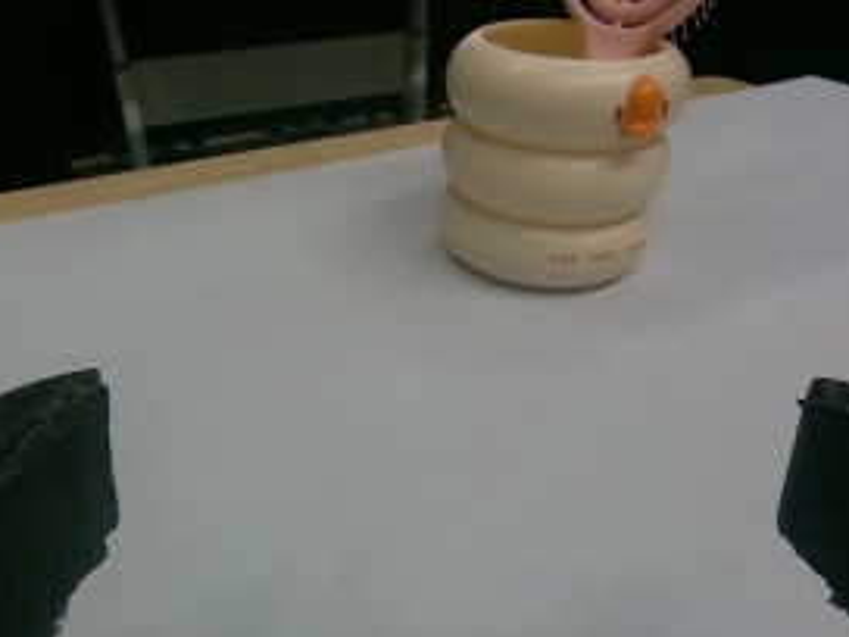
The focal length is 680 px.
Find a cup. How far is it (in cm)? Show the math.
Location: (550, 148)
Edge pixels: (445, 130), (666, 149)
Size in the image = sqrt((666 - 445)**2 + (149 - 130)**2) = 222 px
Real size ~ 9.5 cm
Depth = focal length * real size / size in the image = 680 * 9.5 / 222 = 29.1 cm
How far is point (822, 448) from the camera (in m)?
0.080
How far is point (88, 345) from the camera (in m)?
0.278
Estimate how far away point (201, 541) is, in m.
0.200
